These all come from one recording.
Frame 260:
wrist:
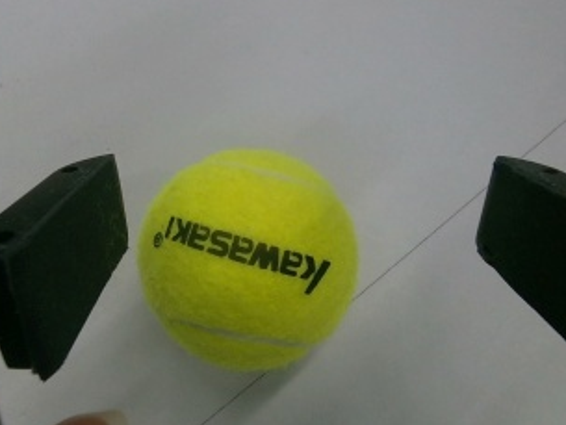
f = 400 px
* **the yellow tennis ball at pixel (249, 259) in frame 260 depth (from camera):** 10 centimetres
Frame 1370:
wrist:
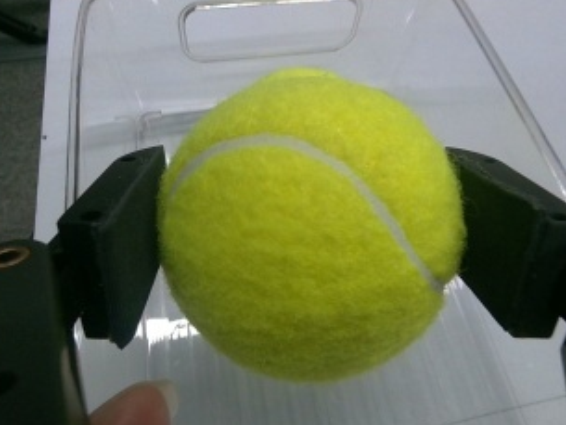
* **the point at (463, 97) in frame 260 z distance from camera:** 19 centimetres
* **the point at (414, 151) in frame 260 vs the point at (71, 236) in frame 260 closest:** the point at (71, 236) in frame 260
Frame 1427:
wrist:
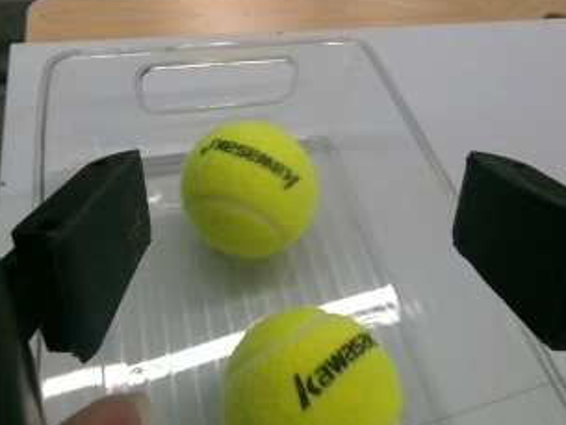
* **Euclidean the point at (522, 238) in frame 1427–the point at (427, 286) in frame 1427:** 15 centimetres
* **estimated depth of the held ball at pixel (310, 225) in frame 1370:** 8 centimetres
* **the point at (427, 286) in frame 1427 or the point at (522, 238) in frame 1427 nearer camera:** the point at (522, 238) in frame 1427
